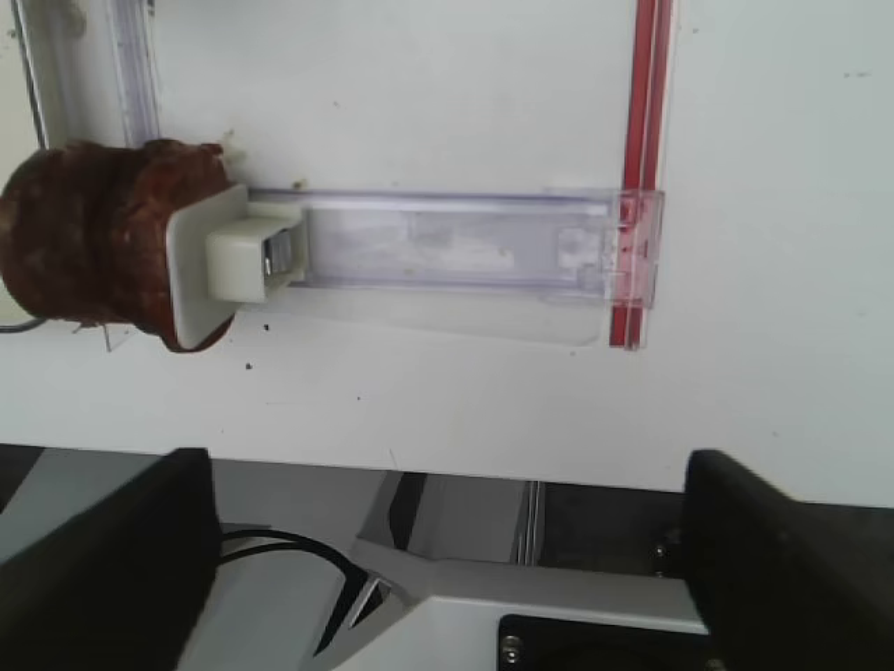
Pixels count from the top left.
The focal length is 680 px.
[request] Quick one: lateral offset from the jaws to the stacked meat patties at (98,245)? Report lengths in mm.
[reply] The lateral shift required before the jaws line up with the stacked meat patties at (98,245) is 94mm to the left.
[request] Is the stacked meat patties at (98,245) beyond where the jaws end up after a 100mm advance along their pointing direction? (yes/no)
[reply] No.
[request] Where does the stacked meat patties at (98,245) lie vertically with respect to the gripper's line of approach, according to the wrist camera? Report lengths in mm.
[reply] In the tool frame, the up-or-down offset from the tool line to the stacked meat patties at (98,245) is 24mm up.
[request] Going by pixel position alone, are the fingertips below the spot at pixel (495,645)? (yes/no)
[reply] No.
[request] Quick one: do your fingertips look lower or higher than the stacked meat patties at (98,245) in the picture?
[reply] The fingertips are lower in the picture.
